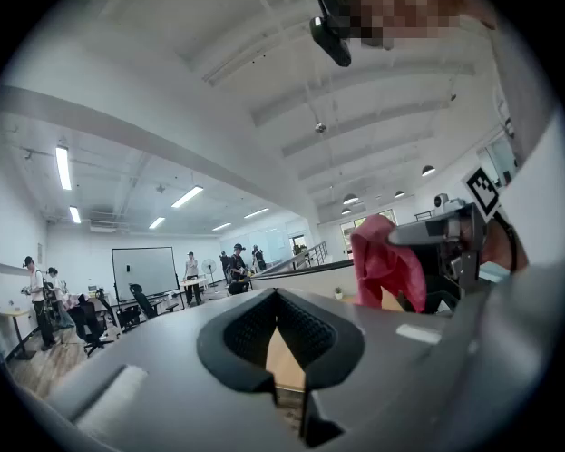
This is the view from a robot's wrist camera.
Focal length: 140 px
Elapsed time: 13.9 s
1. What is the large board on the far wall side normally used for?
Writing and drawing with markers
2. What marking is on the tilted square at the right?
It has a blocky black-and-white pattern, like a fiducial marker.
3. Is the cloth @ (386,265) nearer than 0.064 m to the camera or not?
Nope.
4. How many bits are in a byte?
Eight
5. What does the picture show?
A wide-angle view past a dark gripper shows a bright, white-walled workspace with people, office chairs, a whiteboard and a pinkish-red cloth on the right.
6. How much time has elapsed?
13.9 s
